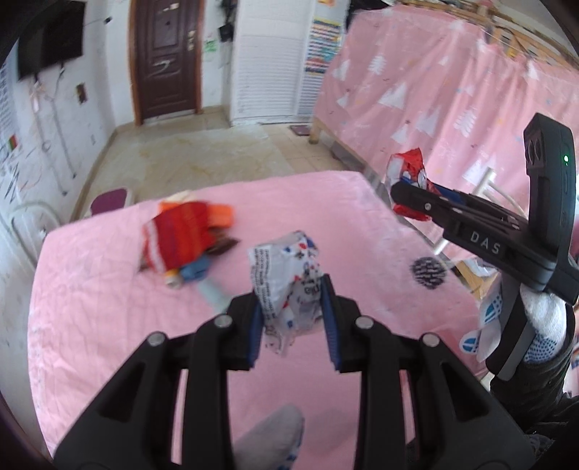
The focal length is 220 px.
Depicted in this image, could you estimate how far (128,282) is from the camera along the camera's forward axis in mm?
196

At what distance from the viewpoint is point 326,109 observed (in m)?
1.725

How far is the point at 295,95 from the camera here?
2.213 metres

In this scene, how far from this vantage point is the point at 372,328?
0.070m

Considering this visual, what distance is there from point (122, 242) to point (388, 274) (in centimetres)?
34.1

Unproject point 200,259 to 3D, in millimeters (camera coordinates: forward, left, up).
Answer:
(213, 94, -31)

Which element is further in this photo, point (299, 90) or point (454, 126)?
point (299, 90)

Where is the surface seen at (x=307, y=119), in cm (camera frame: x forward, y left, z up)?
(250.0, -17.7, 133.9)

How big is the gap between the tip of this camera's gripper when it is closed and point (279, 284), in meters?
0.033

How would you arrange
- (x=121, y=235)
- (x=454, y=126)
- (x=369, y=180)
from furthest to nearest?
(x=369, y=180), (x=454, y=126), (x=121, y=235)

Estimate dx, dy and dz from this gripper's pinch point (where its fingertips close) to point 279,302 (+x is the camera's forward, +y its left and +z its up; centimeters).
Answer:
(-3.2, 0.6, 0.1)

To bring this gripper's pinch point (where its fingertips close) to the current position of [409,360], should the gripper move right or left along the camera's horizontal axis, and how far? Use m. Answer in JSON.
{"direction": "right", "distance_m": 0.041}

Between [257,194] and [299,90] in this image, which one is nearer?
[257,194]

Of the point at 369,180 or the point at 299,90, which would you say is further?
the point at 299,90

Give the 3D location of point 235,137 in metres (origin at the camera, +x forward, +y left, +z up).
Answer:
(2.029, 0.561, 0.903)

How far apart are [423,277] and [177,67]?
2961 millimetres

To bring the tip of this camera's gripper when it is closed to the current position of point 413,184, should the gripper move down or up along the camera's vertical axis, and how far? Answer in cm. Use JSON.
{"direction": "up", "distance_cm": 7.0}

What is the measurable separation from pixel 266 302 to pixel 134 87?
2.982m

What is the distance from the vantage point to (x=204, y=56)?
1.879m

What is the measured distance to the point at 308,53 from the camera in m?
1.881

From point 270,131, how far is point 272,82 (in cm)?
55.5

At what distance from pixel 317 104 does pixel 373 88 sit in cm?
62.8

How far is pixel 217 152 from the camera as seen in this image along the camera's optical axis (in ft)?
5.927

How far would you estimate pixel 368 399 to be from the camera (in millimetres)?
43

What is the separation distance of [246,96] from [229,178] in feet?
3.666

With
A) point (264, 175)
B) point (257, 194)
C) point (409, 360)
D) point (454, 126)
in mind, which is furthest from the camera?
point (264, 175)

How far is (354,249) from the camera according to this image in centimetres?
27.3
